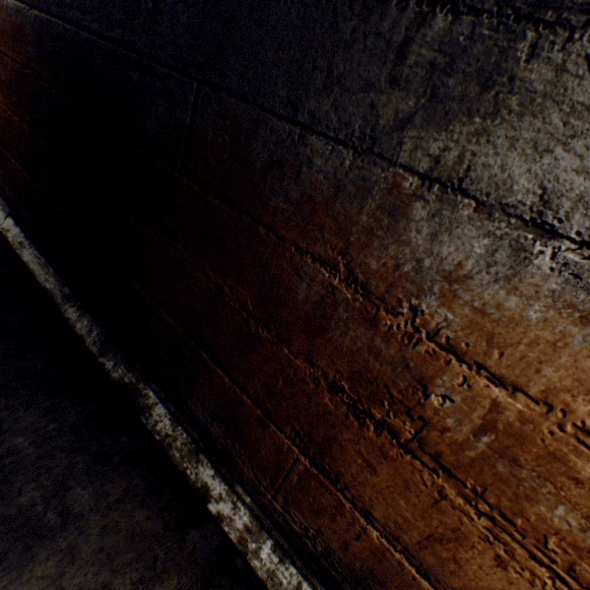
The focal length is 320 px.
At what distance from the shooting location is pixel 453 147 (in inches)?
27.8

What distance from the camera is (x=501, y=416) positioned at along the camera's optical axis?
2.49ft

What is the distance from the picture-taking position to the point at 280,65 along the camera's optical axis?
92cm

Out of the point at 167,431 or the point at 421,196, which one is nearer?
the point at 421,196

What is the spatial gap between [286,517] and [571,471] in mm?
1007

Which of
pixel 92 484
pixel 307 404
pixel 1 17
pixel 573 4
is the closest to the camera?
pixel 573 4

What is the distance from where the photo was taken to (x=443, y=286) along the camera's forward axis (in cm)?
78

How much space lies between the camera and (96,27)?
143cm

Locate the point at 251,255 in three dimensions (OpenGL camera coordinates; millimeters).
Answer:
(-156, 144, -1133)

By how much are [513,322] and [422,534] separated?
695 millimetres

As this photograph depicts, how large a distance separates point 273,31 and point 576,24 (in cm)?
74

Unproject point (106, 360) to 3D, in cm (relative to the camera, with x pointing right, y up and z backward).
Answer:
(-109, -37, -185)

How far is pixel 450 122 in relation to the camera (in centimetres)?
70

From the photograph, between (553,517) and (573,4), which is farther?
(553,517)

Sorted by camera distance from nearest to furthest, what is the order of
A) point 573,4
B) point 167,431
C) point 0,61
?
1. point 573,4
2. point 167,431
3. point 0,61

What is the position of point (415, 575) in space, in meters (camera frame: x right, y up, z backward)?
(0.37, -0.86, -0.99)

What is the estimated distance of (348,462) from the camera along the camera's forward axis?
3.46 ft

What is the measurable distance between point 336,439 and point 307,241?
0.66 metres

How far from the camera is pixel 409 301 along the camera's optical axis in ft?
2.74

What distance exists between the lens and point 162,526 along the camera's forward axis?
135 cm

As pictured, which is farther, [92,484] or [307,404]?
[92,484]

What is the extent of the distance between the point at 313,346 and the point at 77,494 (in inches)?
47.2

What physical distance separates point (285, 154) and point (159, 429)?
4.76 ft
